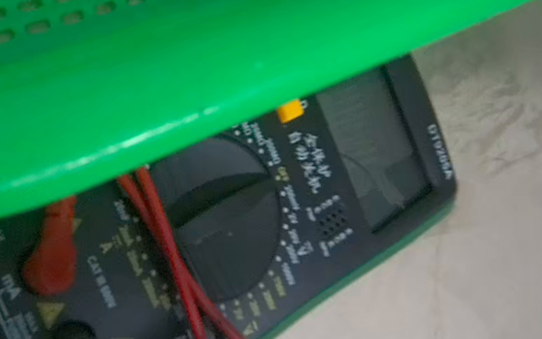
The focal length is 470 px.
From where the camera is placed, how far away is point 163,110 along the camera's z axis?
0.189ft

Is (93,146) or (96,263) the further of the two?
(96,263)

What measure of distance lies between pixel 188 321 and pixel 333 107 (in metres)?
0.080

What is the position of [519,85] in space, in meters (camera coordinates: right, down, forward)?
(0.116, -0.038, 0.256)

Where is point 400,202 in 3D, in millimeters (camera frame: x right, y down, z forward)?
(42, 11, 172)

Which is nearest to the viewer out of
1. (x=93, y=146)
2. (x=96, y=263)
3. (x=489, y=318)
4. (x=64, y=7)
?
(x=93, y=146)

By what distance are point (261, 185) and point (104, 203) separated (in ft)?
0.150

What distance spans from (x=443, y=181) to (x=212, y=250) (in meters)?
0.096

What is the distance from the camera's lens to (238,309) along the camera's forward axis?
0.430 feet

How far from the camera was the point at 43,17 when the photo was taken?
13.4cm

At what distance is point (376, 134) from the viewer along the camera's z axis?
6.66 inches

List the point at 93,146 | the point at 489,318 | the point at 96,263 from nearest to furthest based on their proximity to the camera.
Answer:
the point at 93,146
the point at 96,263
the point at 489,318

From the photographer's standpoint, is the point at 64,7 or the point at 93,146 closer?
the point at 93,146

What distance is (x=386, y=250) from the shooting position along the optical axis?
165 millimetres

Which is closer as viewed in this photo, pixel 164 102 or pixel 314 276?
pixel 164 102

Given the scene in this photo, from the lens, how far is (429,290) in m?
0.212

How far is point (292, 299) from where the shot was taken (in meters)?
0.142

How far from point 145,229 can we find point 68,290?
0.024 meters

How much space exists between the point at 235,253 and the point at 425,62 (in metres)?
0.137

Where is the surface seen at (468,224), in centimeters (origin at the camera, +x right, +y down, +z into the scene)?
(8.3, 2.3, 22.8)

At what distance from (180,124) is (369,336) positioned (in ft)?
0.514

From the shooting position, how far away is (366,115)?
16.8 centimetres

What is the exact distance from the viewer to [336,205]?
15.5 centimetres
